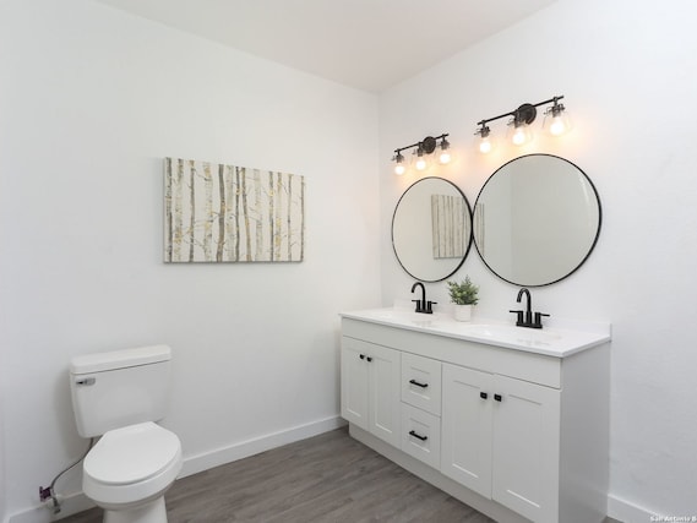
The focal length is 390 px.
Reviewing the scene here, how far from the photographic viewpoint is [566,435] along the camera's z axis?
1562mm

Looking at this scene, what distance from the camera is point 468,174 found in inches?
98.9

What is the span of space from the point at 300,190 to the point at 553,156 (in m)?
1.60

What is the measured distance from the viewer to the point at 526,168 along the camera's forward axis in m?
2.17

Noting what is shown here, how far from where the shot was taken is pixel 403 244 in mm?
2988

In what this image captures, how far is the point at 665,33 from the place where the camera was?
1662mm

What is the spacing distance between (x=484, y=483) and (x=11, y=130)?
2778 millimetres

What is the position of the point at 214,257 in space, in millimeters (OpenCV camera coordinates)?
(-814, -23, 2403)

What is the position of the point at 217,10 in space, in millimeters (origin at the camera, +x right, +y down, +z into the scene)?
(-702, -1350, 2111)

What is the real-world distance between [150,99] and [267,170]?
2.50ft

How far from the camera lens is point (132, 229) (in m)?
2.18

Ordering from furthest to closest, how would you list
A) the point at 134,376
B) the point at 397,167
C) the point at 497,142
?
the point at 397,167 > the point at 497,142 > the point at 134,376

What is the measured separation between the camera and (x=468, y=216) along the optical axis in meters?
2.49

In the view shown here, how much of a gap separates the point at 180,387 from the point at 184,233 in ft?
2.97

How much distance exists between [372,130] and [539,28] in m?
1.40

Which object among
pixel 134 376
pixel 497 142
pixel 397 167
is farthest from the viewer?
pixel 397 167

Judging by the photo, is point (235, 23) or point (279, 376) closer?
point (235, 23)

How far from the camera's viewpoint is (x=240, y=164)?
8.30ft

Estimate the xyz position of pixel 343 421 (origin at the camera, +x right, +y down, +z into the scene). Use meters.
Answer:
(-0.03, 1.22, 2.95)

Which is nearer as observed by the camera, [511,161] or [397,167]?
[511,161]

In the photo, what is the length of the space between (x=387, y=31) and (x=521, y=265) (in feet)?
5.20

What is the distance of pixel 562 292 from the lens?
2.02 meters

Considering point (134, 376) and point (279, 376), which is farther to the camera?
point (279, 376)
